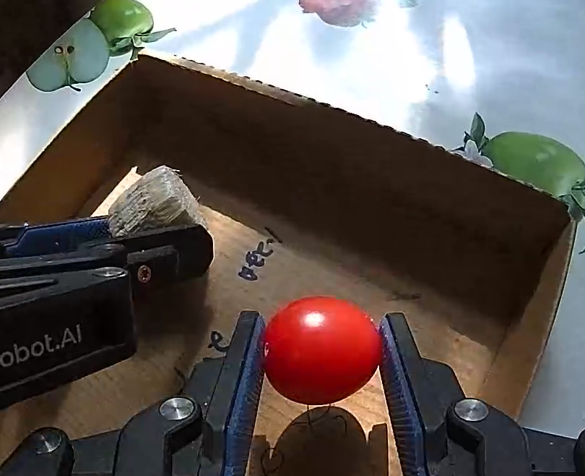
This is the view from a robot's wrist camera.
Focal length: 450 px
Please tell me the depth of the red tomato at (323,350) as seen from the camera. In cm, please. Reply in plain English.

The red tomato at (323,350) sits about 11 centimetres away.

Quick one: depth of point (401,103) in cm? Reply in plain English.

20 centimetres, roughly.

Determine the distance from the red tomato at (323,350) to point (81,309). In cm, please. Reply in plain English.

Estimated: 6 centimetres.

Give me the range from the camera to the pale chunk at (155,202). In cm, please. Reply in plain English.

That's 15 centimetres.

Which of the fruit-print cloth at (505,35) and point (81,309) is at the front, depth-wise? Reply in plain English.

Point (81,309) is in front.

